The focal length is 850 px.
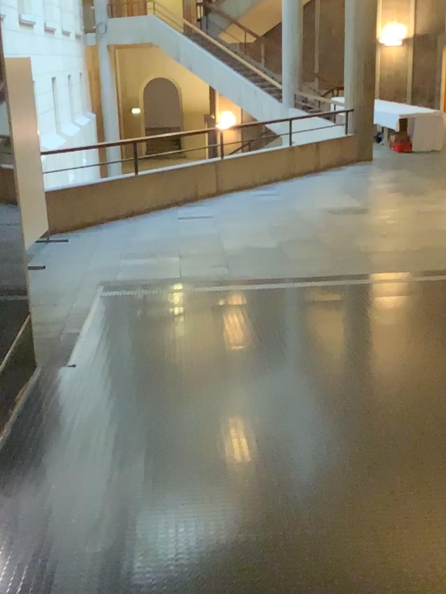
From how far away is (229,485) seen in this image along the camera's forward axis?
334 centimetres

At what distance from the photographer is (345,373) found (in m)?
4.56

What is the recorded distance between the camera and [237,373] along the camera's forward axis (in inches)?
183

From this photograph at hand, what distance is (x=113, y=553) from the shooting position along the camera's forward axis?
2.83 meters

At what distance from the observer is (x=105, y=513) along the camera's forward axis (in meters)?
3.13

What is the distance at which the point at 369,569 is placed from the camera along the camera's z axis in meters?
2.66

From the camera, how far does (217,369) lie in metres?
4.71

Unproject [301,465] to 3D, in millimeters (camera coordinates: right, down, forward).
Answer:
(325, 700, 3494)

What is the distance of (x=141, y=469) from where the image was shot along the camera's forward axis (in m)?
3.51

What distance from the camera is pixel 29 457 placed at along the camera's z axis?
367 cm
